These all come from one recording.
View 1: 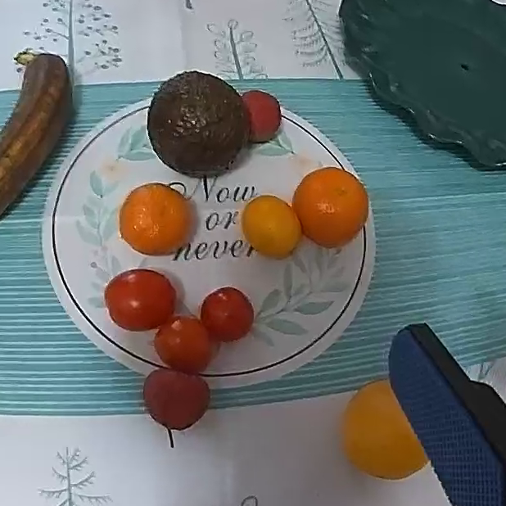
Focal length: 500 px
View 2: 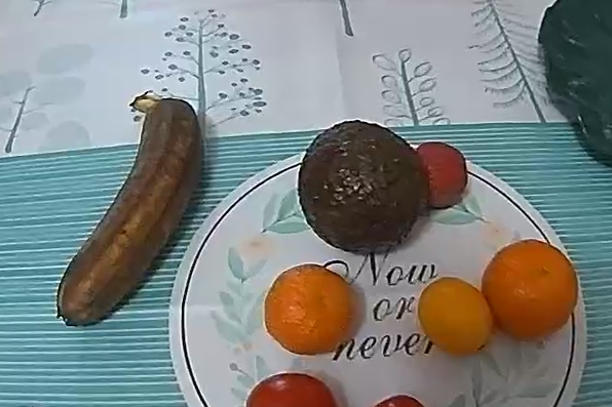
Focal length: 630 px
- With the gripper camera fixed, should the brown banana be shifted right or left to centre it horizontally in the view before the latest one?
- Right.
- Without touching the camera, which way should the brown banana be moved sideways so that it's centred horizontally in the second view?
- Right.
